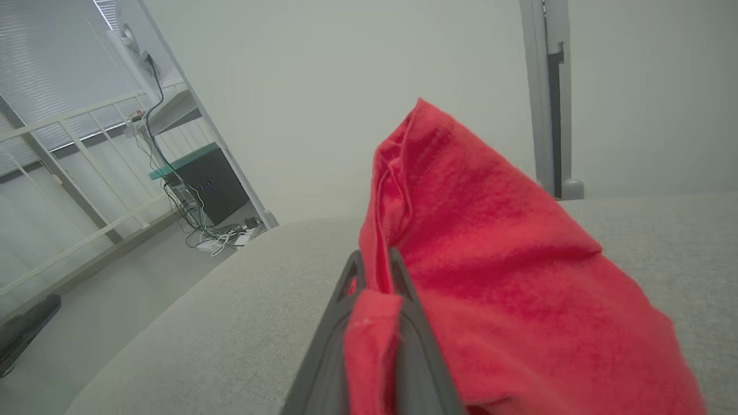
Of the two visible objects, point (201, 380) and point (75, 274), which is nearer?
point (201, 380)

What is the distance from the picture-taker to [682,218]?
0.822ft

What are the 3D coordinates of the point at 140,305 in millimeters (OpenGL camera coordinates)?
(-1216, -399, -1493)

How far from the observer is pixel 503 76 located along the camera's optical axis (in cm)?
53.8

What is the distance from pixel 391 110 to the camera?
68.2 cm

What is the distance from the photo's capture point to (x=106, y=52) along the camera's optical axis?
2120mm

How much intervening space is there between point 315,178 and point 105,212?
230.9cm

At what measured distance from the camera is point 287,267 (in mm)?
422

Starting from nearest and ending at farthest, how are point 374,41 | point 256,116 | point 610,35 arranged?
point 610,35 → point 374,41 → point 256,116

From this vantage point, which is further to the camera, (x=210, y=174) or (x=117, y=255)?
(x=117, y=255)

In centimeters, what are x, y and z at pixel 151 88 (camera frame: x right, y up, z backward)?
(-106.1, 70.0, -136.4)

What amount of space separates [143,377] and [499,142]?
71.7 centimetres

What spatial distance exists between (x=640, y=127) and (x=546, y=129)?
14.8cm

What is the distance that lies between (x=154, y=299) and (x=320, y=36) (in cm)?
154.3

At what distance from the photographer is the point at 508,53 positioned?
0.514 meters

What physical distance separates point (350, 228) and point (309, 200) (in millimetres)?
575

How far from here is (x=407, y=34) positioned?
0.574 m

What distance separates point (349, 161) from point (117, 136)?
8.201ft

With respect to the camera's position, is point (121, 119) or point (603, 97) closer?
point (603, 97)

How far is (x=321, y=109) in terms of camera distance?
770 mm

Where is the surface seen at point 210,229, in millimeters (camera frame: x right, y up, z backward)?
(-1048, 9, -1880)

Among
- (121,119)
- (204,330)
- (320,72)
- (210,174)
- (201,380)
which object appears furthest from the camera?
(121,119)

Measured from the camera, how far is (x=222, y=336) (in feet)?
1.105
